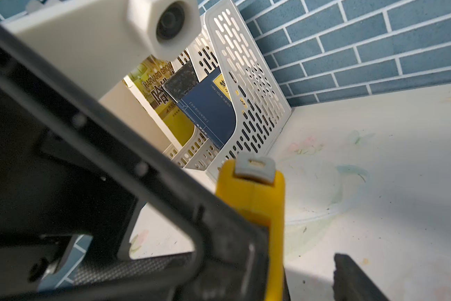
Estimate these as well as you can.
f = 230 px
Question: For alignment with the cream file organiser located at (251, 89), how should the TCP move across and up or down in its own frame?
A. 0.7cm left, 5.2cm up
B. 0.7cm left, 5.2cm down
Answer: B.

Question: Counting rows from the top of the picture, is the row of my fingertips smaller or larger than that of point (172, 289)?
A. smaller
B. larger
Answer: A.

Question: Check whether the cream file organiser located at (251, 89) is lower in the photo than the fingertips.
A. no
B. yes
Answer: A.

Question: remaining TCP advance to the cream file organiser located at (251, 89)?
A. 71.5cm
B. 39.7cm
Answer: B.

